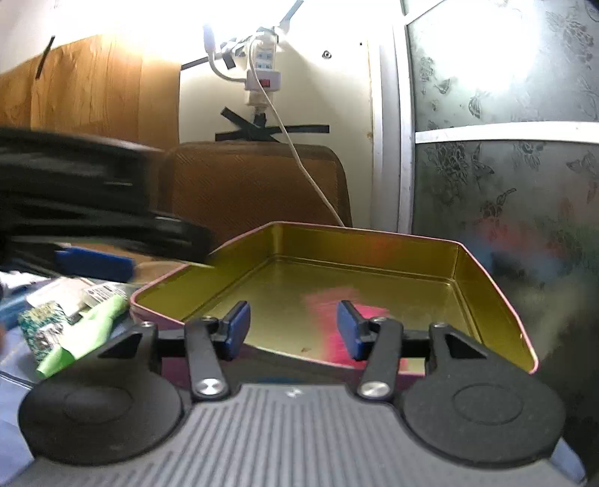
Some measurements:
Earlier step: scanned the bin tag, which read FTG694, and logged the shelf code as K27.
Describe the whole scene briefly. A gripper with black and blue fingers is facing an open, gold-lined container with a blurry pinkish-red item inside. Assorted small items, including something light green, lie to the left. Behind are a brown chair back, a wall with a plug and cable, and frosted panes with a floral and butterfly pattern.
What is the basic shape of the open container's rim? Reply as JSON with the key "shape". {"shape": "rectangular"}
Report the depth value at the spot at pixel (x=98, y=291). Depth: 293 millimetres.
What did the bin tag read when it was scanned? The bin tag read FTG694.
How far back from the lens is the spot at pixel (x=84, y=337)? I'd estimate 191 millimetres.
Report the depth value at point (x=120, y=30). It's about 396 millimetres away.
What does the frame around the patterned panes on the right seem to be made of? Pale or silvery metal
